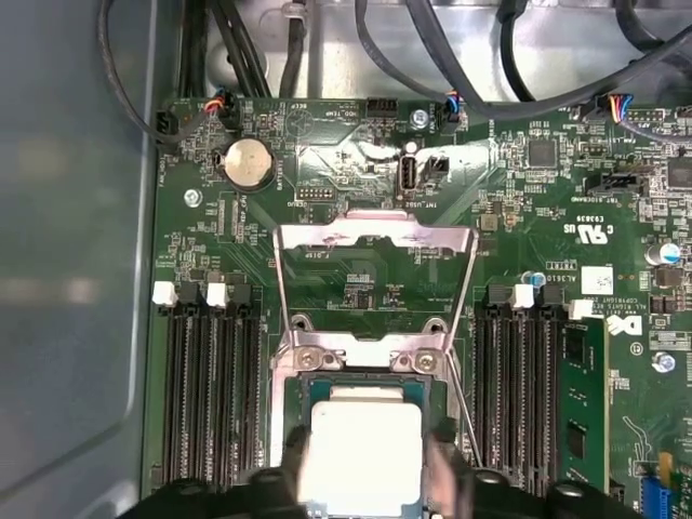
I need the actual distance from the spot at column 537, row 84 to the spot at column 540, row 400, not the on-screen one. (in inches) 5.5 in
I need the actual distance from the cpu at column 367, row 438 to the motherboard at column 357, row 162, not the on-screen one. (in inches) 4.4 in
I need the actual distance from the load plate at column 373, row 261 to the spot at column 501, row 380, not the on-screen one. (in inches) 2.8 in
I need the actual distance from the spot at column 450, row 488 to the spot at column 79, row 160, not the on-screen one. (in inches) 5.9 in
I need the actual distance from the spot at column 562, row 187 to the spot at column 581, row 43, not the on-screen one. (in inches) 3.0 in
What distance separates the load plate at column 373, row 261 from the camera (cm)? 17.9 cm
